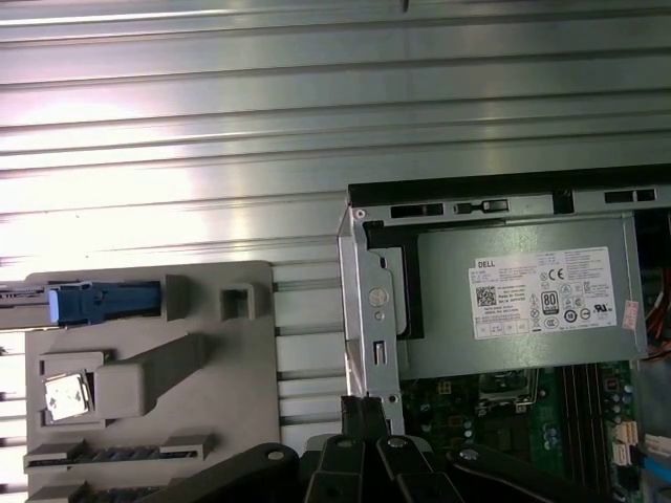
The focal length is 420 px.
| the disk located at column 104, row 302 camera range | 0.247 m |
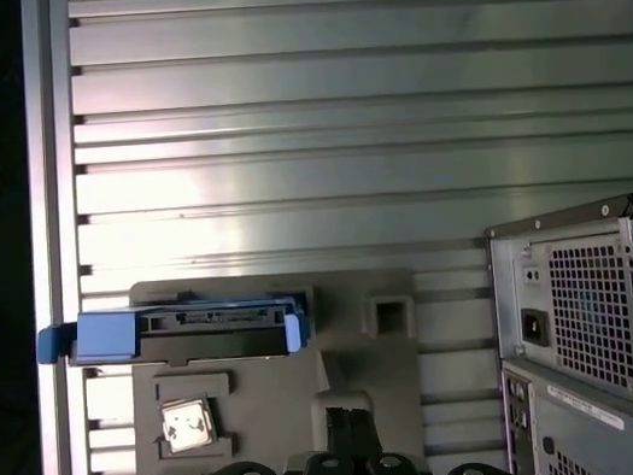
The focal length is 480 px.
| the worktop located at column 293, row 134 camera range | 0.381 m |
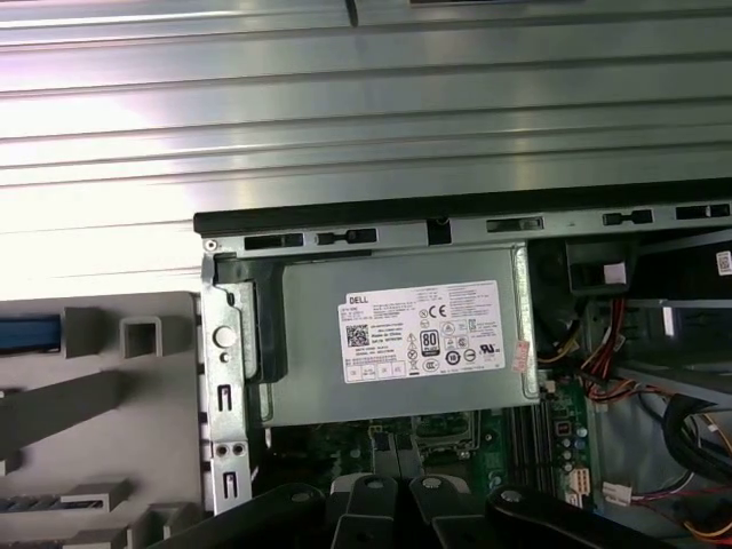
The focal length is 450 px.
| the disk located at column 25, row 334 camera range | 0.295 m |
